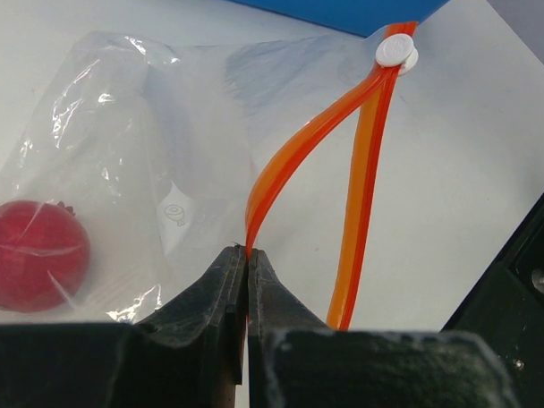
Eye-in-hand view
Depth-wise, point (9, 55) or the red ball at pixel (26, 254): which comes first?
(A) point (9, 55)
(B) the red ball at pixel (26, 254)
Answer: (B)
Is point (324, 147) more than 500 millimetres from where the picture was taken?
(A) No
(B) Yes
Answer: (A)
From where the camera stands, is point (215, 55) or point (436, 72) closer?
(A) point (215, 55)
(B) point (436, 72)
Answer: (A)
